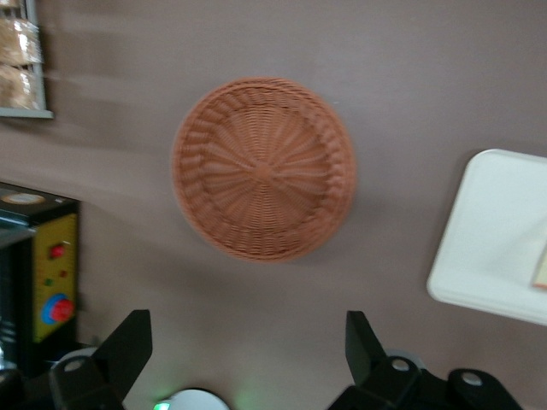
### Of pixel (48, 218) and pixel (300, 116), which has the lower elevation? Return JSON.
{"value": "pixel (300, 116)"}

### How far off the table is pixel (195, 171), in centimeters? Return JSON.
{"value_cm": 2.3}

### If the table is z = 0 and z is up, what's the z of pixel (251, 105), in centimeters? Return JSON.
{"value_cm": 1.7}

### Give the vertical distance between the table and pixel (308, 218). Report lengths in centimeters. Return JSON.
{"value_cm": 2.2}

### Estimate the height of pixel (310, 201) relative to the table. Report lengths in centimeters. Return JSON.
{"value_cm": 1.6}

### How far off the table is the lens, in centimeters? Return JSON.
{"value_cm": 56.5}

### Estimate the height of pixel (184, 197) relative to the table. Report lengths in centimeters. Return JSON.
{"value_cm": 4.8}

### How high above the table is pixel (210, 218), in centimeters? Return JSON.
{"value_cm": 3.0}

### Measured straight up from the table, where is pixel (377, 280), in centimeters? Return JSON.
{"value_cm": 0.0}

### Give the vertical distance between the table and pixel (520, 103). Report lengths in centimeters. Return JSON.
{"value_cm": 0.0}

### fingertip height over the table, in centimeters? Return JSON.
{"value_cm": 42.3}

